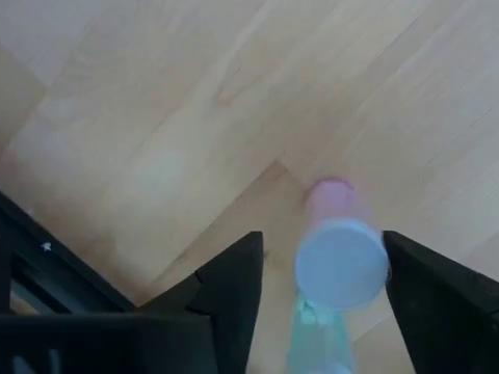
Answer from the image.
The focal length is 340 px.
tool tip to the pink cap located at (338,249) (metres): 0.02
